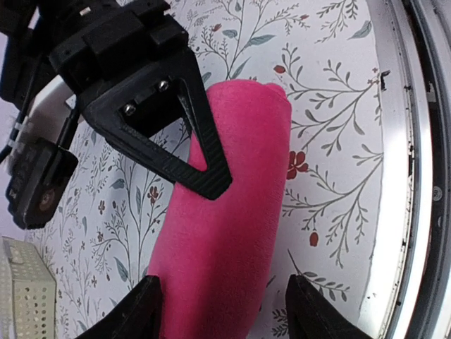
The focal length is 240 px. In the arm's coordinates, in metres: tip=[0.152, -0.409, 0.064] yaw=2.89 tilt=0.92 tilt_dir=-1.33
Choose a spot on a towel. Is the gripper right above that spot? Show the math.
Towel: at (212, 256)
Where the gripper would land: (240, 283)
Offset right in the picture ≈ -0.008 m
Offset up in the picture ≈ 0.014 m
Picture right, in the arm's axes = (cos(yaw), sin(yaw)) = (cos(2.89), sin(2.89)) = (-0.969, 0.249)
Picture up, in the arm's axes = (-sin(yaw), cos(yaw)) = (-0.249, -0.969)
Move = offset right × picture right + offset up × picture up = -0.008 × (-0.969, 0.249) + 0.014 × (-0.249, -0.969) = (0.004, -0.016) m
New position = tip + move = (0.152, -0.409) + (0.004, -0.016) = (0.156, -0.425) m
Length of the move = √(0.004² + (-0.016)²) = 0.016 m
Lined up (within 0.02 m)? 0.016 < 0.02, so yes
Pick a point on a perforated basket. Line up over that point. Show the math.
Perforated basket: at (27, 282)
Where the gripper would land: (240, 283)
Offset right in the picture ≈ -0.358 m
Offset up in the picture ≈ -0.068 m
Picture right, in the arm's axes = (cos(yaw), sin(yaw)) = (cos(2.89), sin(2.89)) = (-0.969, 0.249)
Picture up, in the arm's axes = (-sin(yaw), cos(yaw)) = (-0.249, -0.969)
Move = offset right × picture right + offset up × picture up = -0.358 × (-0.969, 0.249) + (-0.068) × (-0.249, -0.969) = (0.364, -0.023) m
New position = tip + move = (0.152, -0.409) + (0.364, -0.023) = (0.516, -0.432) m
Length of the move = √(0.364² + (-0.023)²) = 0.365 m
Lined up to begin with (within 0.02 m)? 0.365 ≥ 0.02, so no
